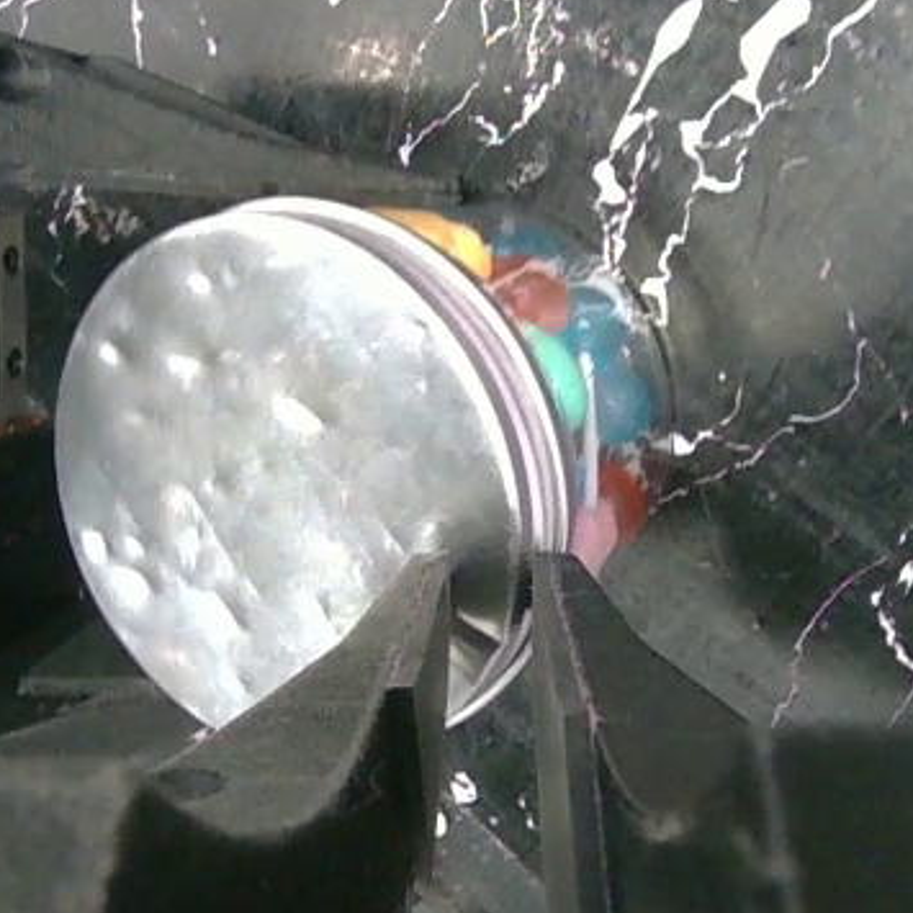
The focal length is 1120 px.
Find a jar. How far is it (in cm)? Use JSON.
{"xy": [363, 379], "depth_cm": 14.9}
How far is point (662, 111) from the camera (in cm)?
19.2
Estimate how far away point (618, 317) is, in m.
0.199
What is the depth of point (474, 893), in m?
0.251
